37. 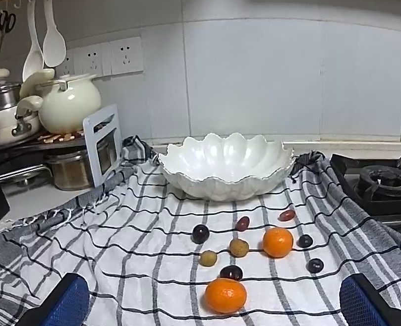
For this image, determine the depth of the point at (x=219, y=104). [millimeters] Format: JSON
{"estimate_mm": 757}
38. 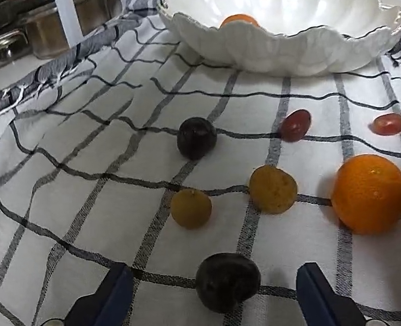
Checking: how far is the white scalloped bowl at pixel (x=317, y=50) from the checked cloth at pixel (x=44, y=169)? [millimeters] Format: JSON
{"estimate_mm": 240}
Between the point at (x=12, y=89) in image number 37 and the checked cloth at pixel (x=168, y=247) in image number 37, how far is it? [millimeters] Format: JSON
{"estimate_mm": 564}
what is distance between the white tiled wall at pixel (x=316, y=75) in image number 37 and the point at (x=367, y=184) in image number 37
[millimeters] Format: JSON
{"estimate_mm": 329}
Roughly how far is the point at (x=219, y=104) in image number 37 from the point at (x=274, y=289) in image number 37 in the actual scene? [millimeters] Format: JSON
{"estimate_mm": 514}
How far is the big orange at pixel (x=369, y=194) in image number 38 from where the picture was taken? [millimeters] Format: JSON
{"estimate_mm": 136}
